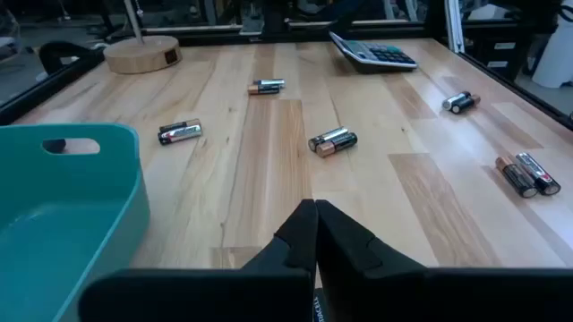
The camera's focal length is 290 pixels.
- Quick check: fingertips to the black-and-copper battery seen at (548,186), along the approach axis, how far? Use a full sentence.
- Moving straight along its axis, the tool tip reaches the level of the black-and-copper battery seen at (548,186) after 14.0 cm.
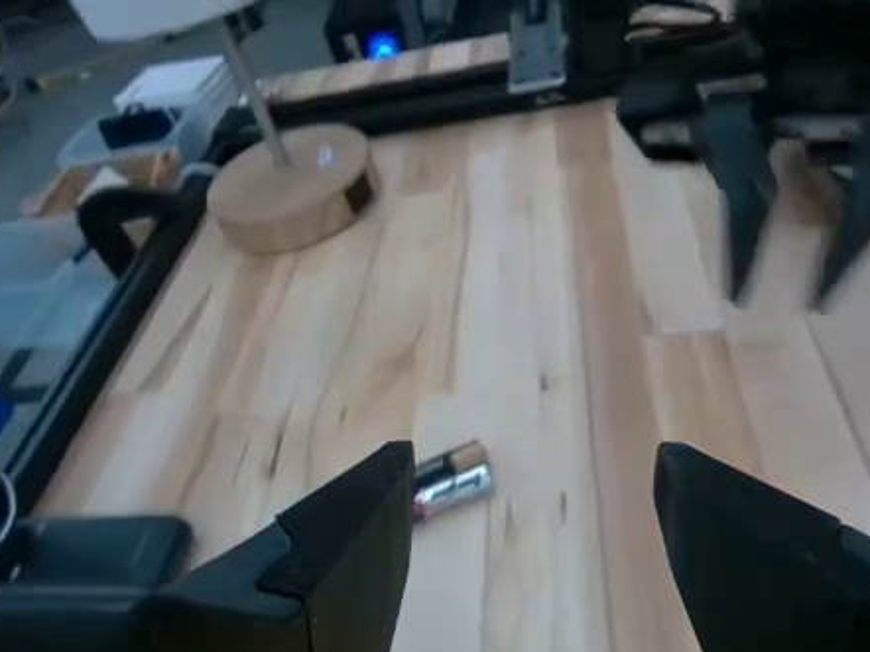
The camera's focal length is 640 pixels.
- Quick check: fingertips to the black-and-copper battery seen at (455,475), along the approach axis, how far? Use a full sentence.
- Moving straight along its axis, the tool tip reaches the level of the black-and-copper battery seen at (455,475) after 17.9 cm.
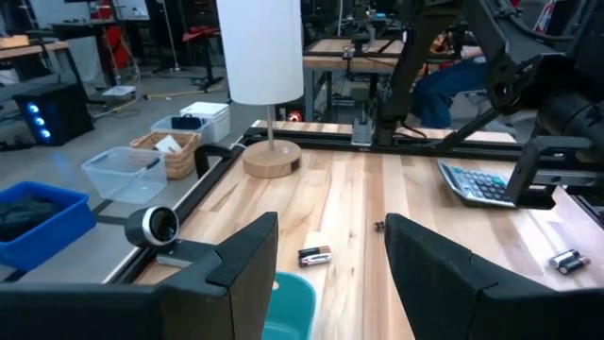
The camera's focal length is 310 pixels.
- Quick check: fingertips to the teal bowl seen at (288,321), along the approach axis, how far? Use a full sentence.
- Moving straight along its axis, the tool tip reaches the level of the teal bowl seen at (288,321) after 18.2 cm.
